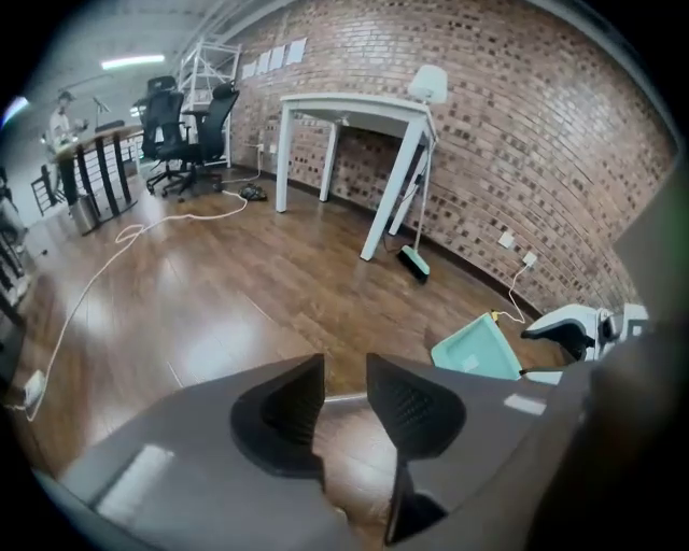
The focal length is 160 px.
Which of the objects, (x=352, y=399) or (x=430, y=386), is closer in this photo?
(x=430, y=386)

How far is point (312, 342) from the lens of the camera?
19.82 inches

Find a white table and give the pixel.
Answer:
[355,104]

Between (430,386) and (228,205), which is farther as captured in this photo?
(228,205)

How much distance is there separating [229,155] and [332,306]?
3.01 m

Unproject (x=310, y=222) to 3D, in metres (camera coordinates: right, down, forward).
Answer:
(-0.234, -0.375, 1.111)

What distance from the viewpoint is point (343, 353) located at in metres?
0.50

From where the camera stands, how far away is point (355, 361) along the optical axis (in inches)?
19.24

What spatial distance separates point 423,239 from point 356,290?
0.85 meters

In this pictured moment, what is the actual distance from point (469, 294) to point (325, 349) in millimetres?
1003

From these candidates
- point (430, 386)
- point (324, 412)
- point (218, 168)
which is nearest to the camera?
point (430, 386)

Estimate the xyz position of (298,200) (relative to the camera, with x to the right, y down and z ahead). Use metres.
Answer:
(-0.409, -0.680, 1.381)

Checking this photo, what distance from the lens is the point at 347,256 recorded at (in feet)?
2.95

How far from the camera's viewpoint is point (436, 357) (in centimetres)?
53.1

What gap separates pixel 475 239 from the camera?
1001 mm

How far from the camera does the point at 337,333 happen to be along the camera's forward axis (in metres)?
0.55

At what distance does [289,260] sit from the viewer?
0.76m

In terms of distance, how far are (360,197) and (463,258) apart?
1.00 metres
